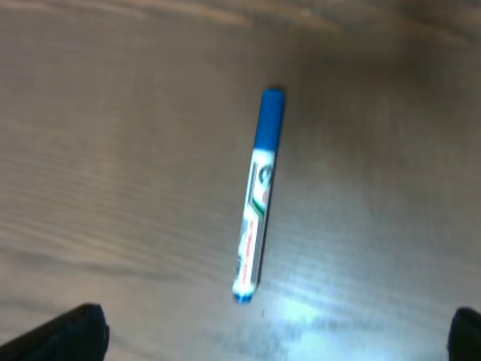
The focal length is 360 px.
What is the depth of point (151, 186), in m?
0.264
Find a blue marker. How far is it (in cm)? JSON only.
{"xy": [266, 142], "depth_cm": 22.9}
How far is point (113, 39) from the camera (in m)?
0.265
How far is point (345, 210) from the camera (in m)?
0.235
